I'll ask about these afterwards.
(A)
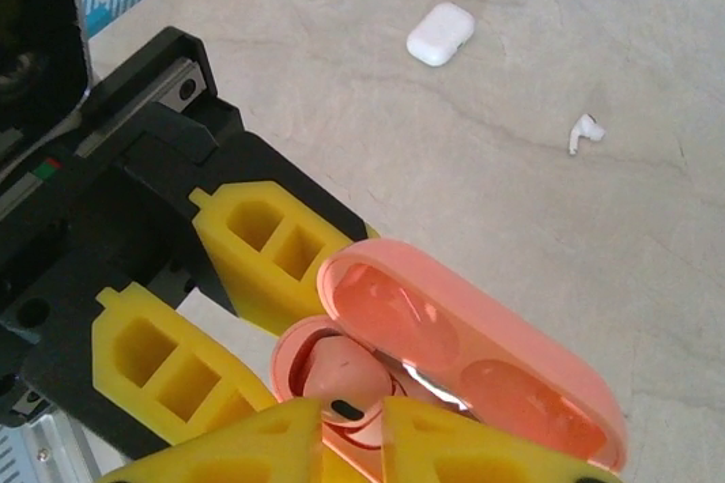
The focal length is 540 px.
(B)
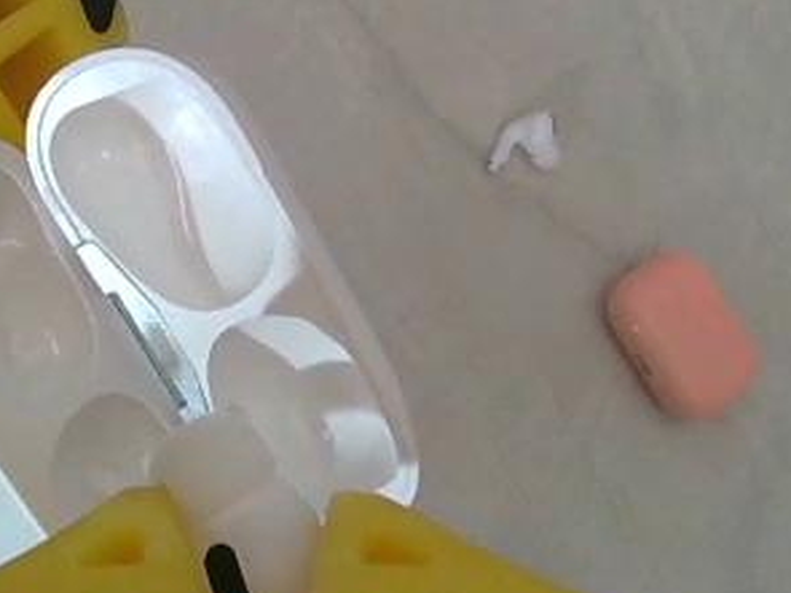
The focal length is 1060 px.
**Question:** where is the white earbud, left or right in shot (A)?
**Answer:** right

